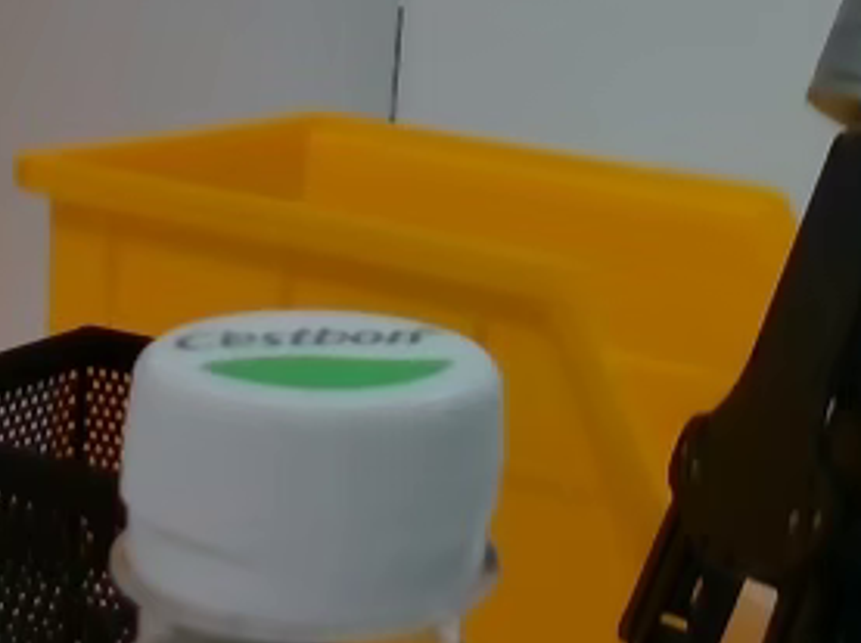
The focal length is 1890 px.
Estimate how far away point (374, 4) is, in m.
0.915
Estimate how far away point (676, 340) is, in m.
0.594
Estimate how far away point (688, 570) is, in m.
0.412
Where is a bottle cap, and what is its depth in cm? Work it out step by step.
Location: (309, 464)
Edge pixels: (122, 469), (495, 481)
Apparent size = sqrt((495 - 122)**2 + (481 - 469)**2) = 373 px
Real size ~ 3.1 cm
Depth = focal length * real size / apparent size = 1890 * 3.1 / 373 = 15.7 cm
